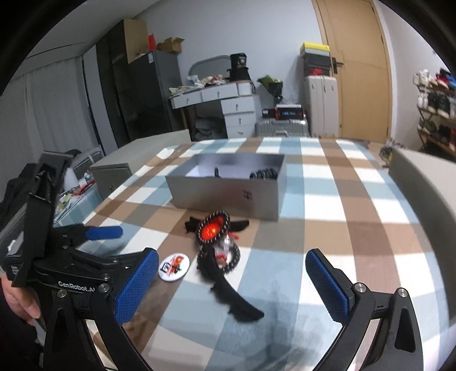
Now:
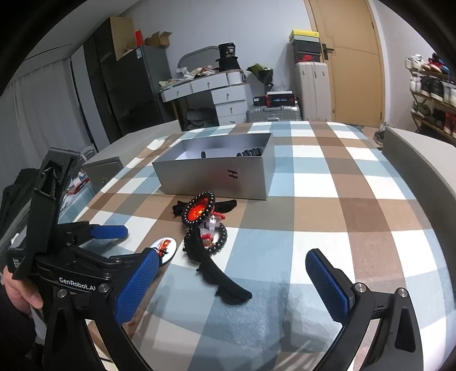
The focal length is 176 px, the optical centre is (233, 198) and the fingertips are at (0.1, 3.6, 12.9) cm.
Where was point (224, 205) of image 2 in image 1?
[237, 225]
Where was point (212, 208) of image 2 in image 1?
[227, 228]
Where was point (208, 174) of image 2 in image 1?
[222, 193]
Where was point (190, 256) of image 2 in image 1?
[203, 273]
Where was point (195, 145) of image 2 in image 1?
[208, 160]
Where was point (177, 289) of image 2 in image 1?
[188, 304]
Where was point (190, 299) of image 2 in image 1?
[202, 315]
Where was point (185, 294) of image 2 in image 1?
[197, 309]
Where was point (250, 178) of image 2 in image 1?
[264, 200]
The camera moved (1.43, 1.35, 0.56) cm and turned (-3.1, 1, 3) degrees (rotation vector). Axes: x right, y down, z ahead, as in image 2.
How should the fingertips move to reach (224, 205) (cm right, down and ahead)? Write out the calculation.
In image 1: (237, 225)
Lens distortion: small
Corrected for the turn = (237, 225) rotated by (3.1, -1, -3) degrees = (235, 215)
Parallax in x = 235 - 224 = 11 px
Pixels from centre = 235 - 233 = 2 px
Depth = (focal length · move right - pixels from centre · move ahead) / parallax = (176 · 1.43 - 2 · 0.56) / 11 = (251.68 - 1.12) / 11 = 250.56 / 11 = 22.8 cm
Right of the camera = (x - centre x) · depth / focal length = (224 - 233) · 22.8 / 176 = -1.2 cm
Down from the camera = (y - centre y) · depth / focal length = (205 - 198) · 22.8 / 176 = 0.9 cm
Offset = (right, down, depth) - fingertips = (-1.2, 0.9, 22.8) - (0.1, 3.6, 12.9) = (-1.3, -2.7, 9.9) cm
Is that point where the fingertips would close? no
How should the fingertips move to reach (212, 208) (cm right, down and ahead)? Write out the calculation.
In image 1: (227, 228)
Lens distortion: small
Corrected for the turn = (227, 228) rotated by (3.1, -1, -3) degrees = (225, 219)
Parallax in x = 225 - 212 = 13 px
Pixels from centre = 225 - 233 = -8 px
Depth = (focal length · move right - pixels from centre · move ahead) / parallax = (176 · 1.43 - (-8) · 0.56) / 13 = (251.68 - (-4.48)) / 13 = 256.16 / 13 = 19.7 cm
Right of the camera = (x - centre x) · depth / focal length = (212 - 233) · 19.7 / 176 = -2.4 cm
Down from the camera = (y - centre y) · depth / focal length = (208 - 198) · 19.7 / 176 = 1.1 cm
Offset = (right, down, depth) - fingertips = (-2.4, 1.1, 19.7) - (0.1, 3.6, 12.9) = (-2.5, -2.5, 6.8) cm
Is that point where the fingertips would close? no
